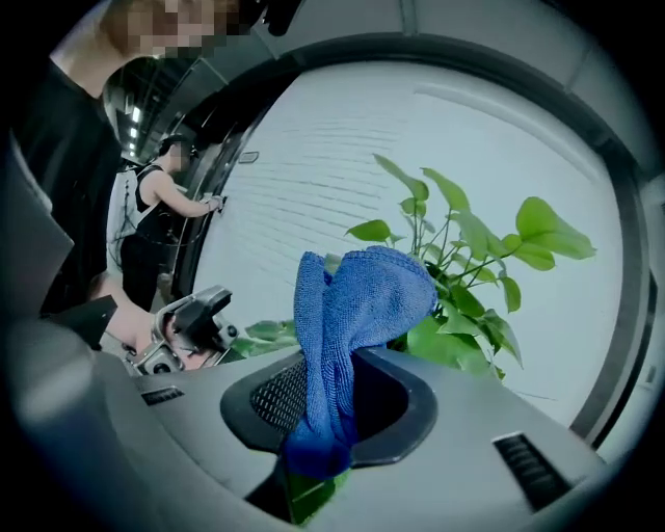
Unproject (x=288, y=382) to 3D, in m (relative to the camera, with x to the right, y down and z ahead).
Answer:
(-0.023, 0.062, 0.071)

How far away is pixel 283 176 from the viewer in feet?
3.385

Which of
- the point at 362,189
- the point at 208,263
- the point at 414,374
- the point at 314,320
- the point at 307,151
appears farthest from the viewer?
the point at 208,263

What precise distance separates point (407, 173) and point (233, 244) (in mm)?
1311

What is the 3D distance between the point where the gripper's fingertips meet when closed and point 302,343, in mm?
22

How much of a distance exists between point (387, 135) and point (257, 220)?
1053 millimetres

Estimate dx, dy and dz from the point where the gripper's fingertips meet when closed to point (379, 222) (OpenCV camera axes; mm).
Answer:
(139, -172, 318)

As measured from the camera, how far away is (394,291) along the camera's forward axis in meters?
0.097

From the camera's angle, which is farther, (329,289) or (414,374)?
(329,289)

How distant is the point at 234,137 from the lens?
1878 mm

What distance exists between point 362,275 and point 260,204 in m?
1.215

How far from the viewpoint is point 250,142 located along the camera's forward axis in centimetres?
128.9

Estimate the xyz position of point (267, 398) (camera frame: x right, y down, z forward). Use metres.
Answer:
(-0.030, 0.061, 0.056)

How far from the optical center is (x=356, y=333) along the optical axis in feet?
0.299

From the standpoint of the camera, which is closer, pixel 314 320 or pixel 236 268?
pixel 314 320

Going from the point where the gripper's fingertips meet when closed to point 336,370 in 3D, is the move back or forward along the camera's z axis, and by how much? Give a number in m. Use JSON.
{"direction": "back", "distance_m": 0.023}

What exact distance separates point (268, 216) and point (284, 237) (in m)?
0.228

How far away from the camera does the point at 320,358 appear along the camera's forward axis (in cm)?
8.6

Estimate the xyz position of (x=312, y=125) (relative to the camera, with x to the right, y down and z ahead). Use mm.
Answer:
(-163, -1127, 1021)

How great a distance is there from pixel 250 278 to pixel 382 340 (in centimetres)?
110.5

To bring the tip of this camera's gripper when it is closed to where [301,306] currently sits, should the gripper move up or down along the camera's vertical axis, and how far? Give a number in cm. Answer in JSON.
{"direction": "up", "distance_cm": 2.8}

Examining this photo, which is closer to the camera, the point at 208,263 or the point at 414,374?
the point at 414,374

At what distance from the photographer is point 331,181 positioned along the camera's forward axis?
886 millimetres

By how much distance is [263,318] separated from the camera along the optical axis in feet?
3.099

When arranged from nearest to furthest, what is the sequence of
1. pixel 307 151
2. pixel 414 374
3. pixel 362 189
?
pixel 414 374 < pixel 362 189 < pixel 307 151

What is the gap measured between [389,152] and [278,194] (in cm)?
76.4

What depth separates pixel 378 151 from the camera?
0.812m
